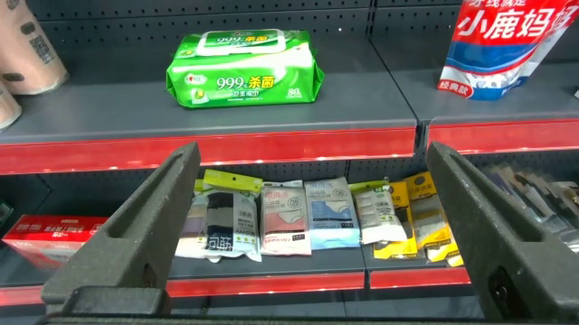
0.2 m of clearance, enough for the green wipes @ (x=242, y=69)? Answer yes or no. Yes
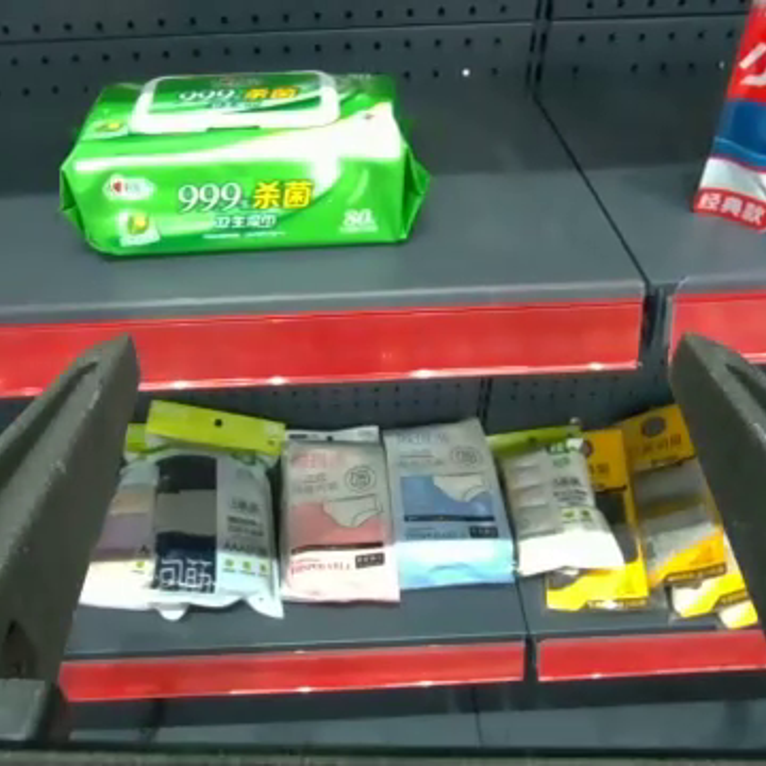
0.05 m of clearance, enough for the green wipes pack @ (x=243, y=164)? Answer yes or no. No
